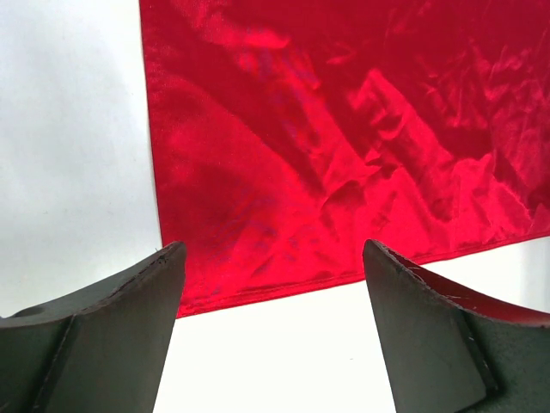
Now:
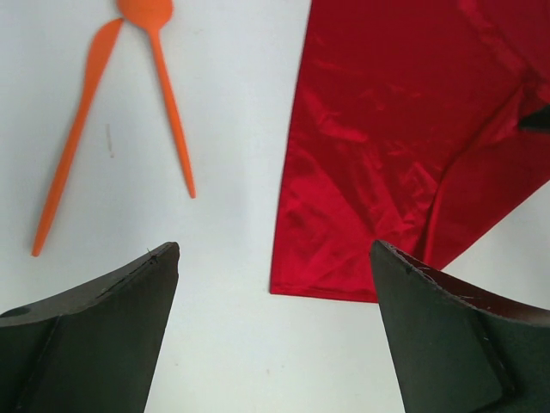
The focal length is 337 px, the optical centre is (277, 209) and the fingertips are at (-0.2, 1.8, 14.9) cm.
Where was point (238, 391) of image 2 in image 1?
out of view
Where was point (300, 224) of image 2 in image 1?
[201, 200]
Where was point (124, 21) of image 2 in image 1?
out of view
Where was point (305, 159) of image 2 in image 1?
[185, 94]
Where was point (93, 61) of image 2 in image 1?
out of view
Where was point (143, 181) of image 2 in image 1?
out of view
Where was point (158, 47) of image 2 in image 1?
out of view
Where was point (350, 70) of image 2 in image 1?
out of view
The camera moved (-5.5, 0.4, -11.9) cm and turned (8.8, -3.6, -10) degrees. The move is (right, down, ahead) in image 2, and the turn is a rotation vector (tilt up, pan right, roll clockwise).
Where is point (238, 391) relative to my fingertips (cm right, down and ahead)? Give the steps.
Match in image 1: out of view, so can't triangulate
Depth ≈ 30.1 cm
Right of the camera ≈ -3.6 cm
Down from the camera ≈ 16.5 cm
From the fingertips = (right, down, depth) - fingertips = (-3.6, 16.5, 30.1) - (-0.2, 1.8, 14.9) = (-3.4, 14.7, 15.2) cm
Would closing now pinch that exact spot? no
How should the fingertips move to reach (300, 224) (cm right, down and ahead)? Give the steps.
Match in image 1: (201, 200)
Lens distortion: small
Without the rotation = (201, 200) rotated by (-8.8, 3.6, 10) degrees = (221, 240)
Disparity in x = 221 - 300 = -79 px
Pixels from centre = 221 - 277 = -56 px
Depth = (focal length * move right - pixels from centre * move ahead) / disparity = (337 * (-5.5) - (-56) * (-11.9)) / (-79) = (-1853.5 - 666.4) / (-79) = -2519.9 / (-79) = 31.9 cm
Right of the camera = (x - centre x) * depth / focal length = (300 - 277) * 31.9 / 337 = 2.2 cm
Down from the camera = (y - centre y) * depth / focal length = (224 - 209) * 31.9 / 337 = 1.4 cm
From the fingertips = (right, down, depth) - fingertips = (2.2, 1.4, 31.9) - (-0.2, 1.8, 14.9) = (2.4, -0.4, 17.0) cm
Would closing now pinch that exact spot? no
